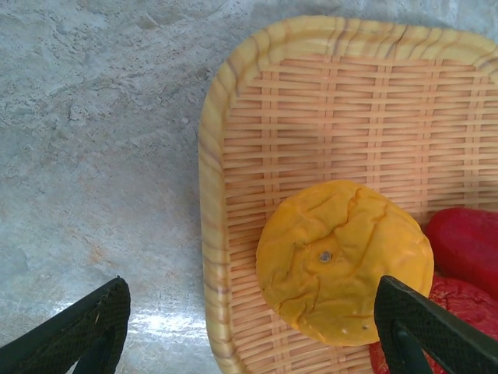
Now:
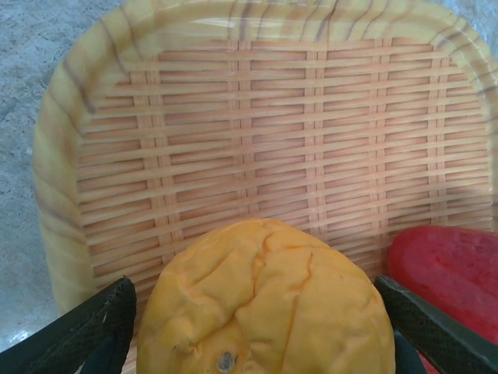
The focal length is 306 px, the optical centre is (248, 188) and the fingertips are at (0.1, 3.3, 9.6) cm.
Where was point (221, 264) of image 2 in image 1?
[327, 201]
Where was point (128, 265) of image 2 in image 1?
[245, 201]
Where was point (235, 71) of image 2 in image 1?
[327, 76]
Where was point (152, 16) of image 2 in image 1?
[283, 36]
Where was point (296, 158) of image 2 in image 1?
[361, 144]
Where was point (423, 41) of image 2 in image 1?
[467, 63]
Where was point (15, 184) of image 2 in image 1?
[173, 141]
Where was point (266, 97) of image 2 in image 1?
[345, 96]
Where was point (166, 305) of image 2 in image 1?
[287, 222]
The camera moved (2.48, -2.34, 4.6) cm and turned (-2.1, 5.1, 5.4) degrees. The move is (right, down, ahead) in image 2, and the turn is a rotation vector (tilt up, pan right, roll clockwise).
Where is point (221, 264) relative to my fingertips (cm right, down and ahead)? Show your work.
Same point in image 1: (327, 201)
Lens distortion: small
With the camera's turn undone = (327, 201) rotated by (2.1, -5.1, -5.4) degrees = (299, 184)
Parallax in y = 184 − 264 = -80 px
Pixels from centre = 184 − 188 = -4 px
Depth = (focal length × move down − pixels from centre × move ahead) ÷ parallax = (306 × (-2.34) − (-4) × 4.6) ÷ (-80) = (-716.04 − (-18.4)) ÷ (-80) = -697.64 ÷ (-80) = 8.7 cm
Right of the camera = (x − centre x) × depth ÷ focal length = (221 − 248) × 8.7 ÷ 306 = -0.8 cm
Down from the camera = (y − centre y) × depth ÷ focal length = (264 − 188) × 8.7 ÷ 306 = 2.2 cm
From the fingertips = (right, down, depth) − fingertips = (-0.8, 2.2, 8.7) − (0.1, 3.3, 9.6) = (-0.9, -1.1, -0.9) cm
Is that point where the fingertips would close? maybe
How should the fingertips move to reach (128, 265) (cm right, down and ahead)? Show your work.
Same point in image 1: (245, 201)
Lens distortion: small
With the camera's turn undone = (245, 201) rotated by (2.1, -5.1, -5.4) degrees = (218, 191)
Parallax in x = 218 − 128 = 90 px
Pixels from centre = 218 − 248 = -30 px
Depth = (focal length × move right − pixels from centre × move ahead) ÷ parallax = (306 × 2.48 − (-30) × 4.6) ÷ 90 = (758.88 − (-138)) ÷ 90 = 896.88 ÷ 90 = 10.0 cm
Right of the camera = (x − centre x) × depth ÷ focal length = (128 − 248) × 10.0 ÷ 306 = -3.9 cm
Down from the camera = (y − centre y) × depth ÷ focal length = (265 − 188) × 10.0 ÷ 306 = 2.5 cm
From the fingertips = (right, down, depth) − fingertips = (-3.9, 2.5, 10.0) − (0.1, 3.3, 9.6) = (-4.0, -0.8, 0.4) cm
Is that point where the fingertips would close? maybe
